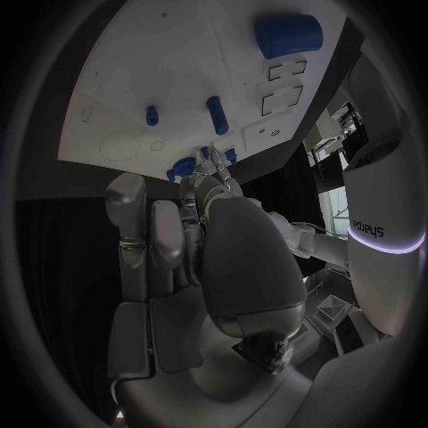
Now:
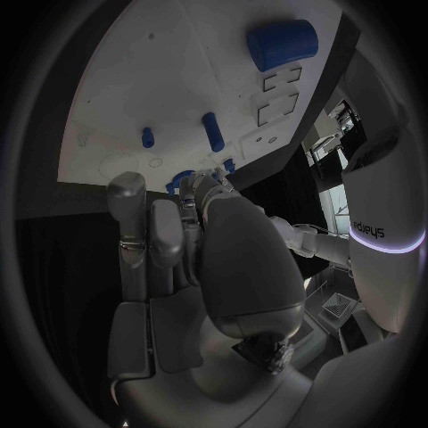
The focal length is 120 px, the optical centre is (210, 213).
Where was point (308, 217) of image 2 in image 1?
[306, 217]
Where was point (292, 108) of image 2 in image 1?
[295, 100]
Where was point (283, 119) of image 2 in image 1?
[286, 111]
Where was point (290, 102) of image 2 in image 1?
[294, 95]
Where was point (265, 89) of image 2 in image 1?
[270, 78]
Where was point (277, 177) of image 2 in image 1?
[277, 175]
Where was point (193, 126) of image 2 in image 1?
[198, 109]
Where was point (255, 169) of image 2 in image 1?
[256, 163]
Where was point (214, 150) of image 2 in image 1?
[218, 132]
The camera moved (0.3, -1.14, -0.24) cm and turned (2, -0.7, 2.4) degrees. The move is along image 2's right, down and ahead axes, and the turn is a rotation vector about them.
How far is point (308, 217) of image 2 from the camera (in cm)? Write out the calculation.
Same point in image 1: (306, 217)
Lens distortion: too large to triangulate
Depth by eye ≈ 131.2 cm
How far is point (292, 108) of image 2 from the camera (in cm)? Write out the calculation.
Same point in image 1: (295, 100)
Lens distortion: too large to triangulate
Depth by eye ≈ 13.3 cm
